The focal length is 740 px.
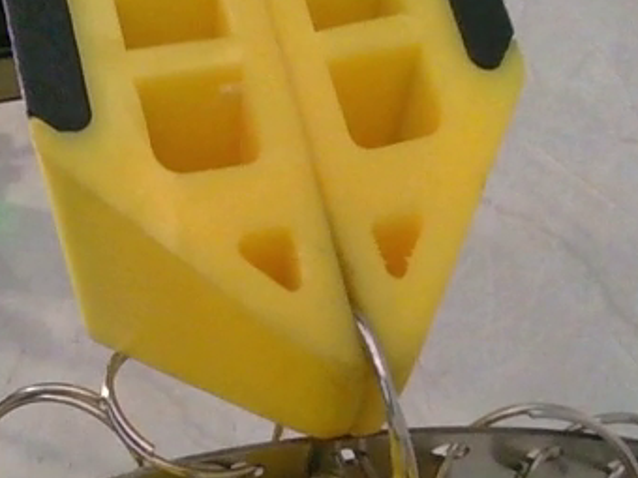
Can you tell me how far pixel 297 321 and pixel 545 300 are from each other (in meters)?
0.359

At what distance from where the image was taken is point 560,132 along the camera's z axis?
49.6 cm

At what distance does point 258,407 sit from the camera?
0.076 meters

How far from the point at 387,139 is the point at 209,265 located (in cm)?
2.8

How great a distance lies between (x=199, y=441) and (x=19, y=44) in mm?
305

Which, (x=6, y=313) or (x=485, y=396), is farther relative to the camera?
(x=6, y=313)

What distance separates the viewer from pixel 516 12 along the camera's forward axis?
1.944 ft

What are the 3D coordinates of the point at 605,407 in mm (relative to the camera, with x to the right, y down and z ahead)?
(131, 79, 361)

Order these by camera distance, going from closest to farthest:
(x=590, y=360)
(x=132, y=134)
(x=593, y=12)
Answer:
(x=132, y=134) → (x=590, y=360) → (x=593, y=12)

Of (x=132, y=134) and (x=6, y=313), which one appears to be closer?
(x=132, y=134)

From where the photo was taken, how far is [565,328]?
392 mm

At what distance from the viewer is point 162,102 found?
0.232ft

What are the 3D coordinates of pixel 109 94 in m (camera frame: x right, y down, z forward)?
(-0.020, -0.014, 0.068)

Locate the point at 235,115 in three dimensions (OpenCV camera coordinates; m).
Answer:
(-0.008, -0.012, 0.074)

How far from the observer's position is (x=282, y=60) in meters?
0.074

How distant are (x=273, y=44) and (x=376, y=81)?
0.037 feet

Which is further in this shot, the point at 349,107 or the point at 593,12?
the point at 593,12

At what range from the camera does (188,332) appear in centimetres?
7.2

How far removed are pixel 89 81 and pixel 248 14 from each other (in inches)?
0.68

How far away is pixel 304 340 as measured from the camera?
0.066 metres

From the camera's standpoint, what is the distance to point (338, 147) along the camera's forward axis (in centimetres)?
7.2

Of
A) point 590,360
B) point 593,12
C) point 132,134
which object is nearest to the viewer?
point 132,134

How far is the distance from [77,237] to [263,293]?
0.019 m
